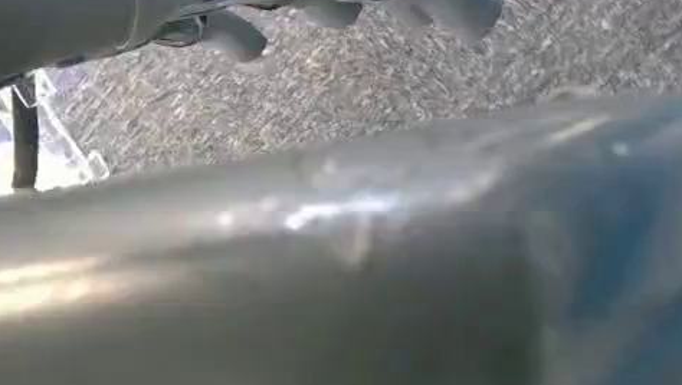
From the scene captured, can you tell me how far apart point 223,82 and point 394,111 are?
0.196m

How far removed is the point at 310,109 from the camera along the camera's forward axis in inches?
21.89

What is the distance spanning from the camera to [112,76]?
698 mm

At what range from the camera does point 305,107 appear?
1.833 feet

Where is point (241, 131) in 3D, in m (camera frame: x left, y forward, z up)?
(0.096, 0.591, 0.059)

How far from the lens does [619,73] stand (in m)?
0.431

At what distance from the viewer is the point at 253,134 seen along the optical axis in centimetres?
58.2

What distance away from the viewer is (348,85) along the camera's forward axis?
540mm

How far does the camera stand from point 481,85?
0.480 metres

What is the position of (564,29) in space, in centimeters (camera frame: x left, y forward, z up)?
(-16.7, 45.5, 12.2)

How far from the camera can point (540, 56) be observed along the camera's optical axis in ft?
1.513

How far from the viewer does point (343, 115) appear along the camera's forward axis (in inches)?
21.13

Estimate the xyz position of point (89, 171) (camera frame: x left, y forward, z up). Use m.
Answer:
(0.280, 0.686, 0.024)
